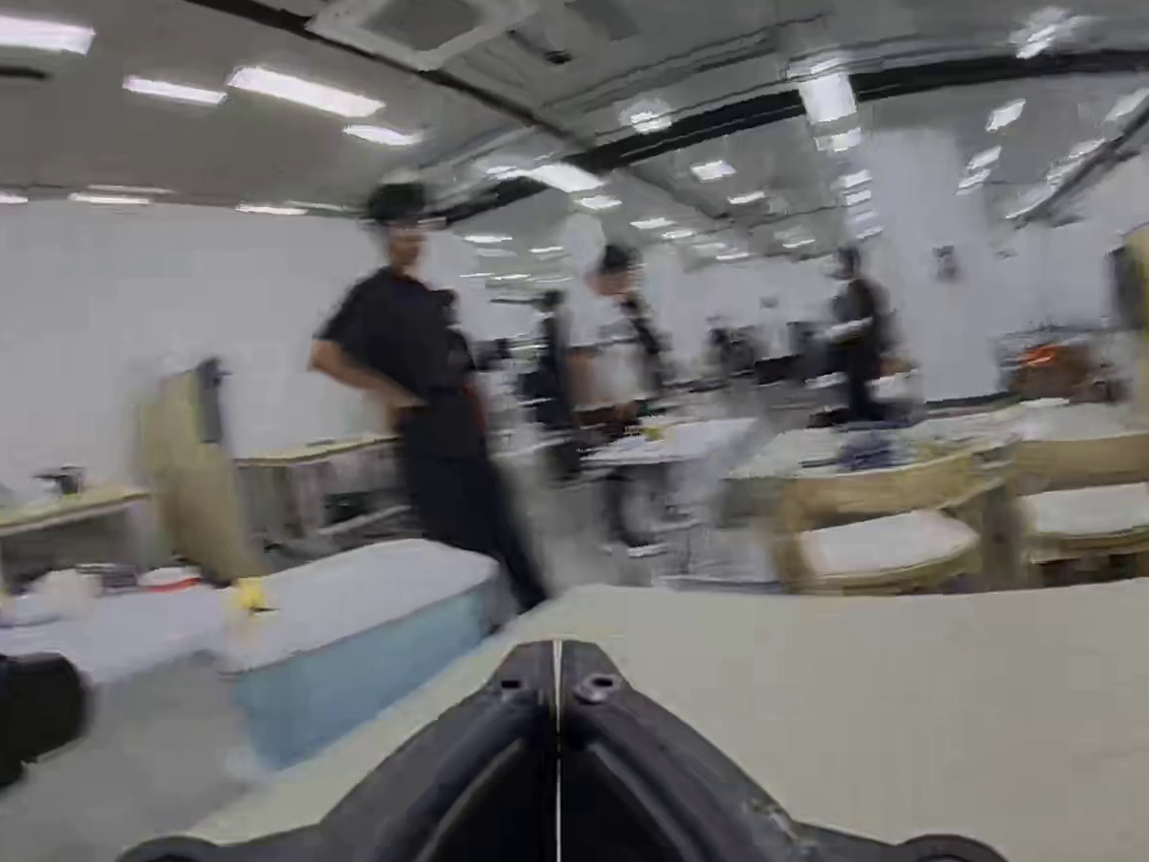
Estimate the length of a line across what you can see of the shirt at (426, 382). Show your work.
Physical span ~ 61.3 cm
Opposite edges: (355, 286), (478, 451)
Span in the image = sqrt((478 - 355)**2 + (451 - 286)**2) = 206 px
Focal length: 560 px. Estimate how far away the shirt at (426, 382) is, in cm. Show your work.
Distance = focal length * physical span / span in the image = 560 * 61.3 / 206 = 166.6 cm
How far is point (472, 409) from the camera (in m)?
1.690
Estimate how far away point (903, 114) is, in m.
5.328
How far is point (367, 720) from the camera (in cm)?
86.7
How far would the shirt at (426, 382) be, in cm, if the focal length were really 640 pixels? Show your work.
Distance = focal length * physical span / span in the image = 640 * 61.3 / 206 = 190.4 cm
